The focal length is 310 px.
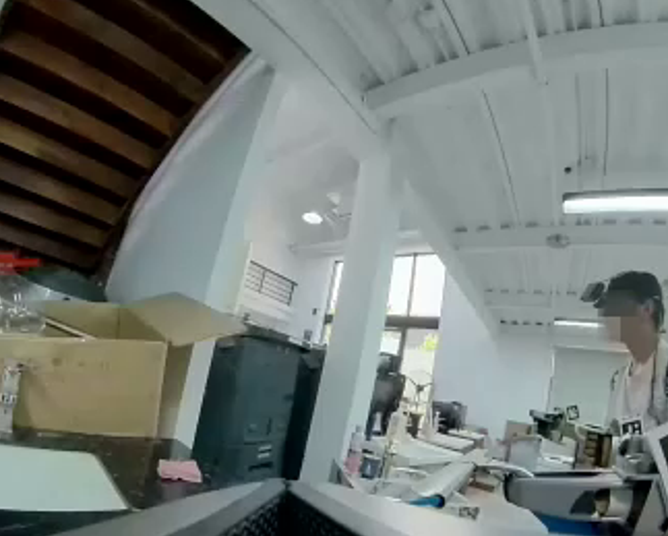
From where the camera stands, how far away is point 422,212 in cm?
265.9

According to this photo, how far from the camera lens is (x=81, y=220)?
1.889 m

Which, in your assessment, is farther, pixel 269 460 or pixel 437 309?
pixel 437 309

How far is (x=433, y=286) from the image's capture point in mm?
6649

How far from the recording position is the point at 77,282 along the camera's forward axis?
131.3cm

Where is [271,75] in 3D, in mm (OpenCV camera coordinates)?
(-293, -1035, 1577)

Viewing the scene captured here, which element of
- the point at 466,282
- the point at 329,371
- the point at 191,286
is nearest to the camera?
the point at 191,286

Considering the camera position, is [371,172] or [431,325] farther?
[431,325]

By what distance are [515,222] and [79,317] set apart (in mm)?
3390

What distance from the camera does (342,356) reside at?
65.44 inches

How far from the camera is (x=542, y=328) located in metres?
5.516

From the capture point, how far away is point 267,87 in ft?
5.041

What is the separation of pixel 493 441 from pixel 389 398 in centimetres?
392.6

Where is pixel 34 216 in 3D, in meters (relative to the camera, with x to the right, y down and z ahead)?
(-2.040, -0.482, 1.623)

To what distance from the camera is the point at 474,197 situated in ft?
9.104

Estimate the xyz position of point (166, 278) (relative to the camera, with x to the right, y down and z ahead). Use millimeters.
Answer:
(-840, 27, 1445)

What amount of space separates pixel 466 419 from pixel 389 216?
529.9 cm

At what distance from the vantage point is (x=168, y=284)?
1.401 meters

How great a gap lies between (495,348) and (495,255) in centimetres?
306.5

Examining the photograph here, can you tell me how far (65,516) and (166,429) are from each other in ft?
2.627

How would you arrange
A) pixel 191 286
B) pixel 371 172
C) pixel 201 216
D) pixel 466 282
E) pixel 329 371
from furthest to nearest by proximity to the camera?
1. pixel 466 282
2. pixel 371 172
3. pixel 329 371
4. pixel 201 216
5. pixel 191 286

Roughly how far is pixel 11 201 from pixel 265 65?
74.70 inches
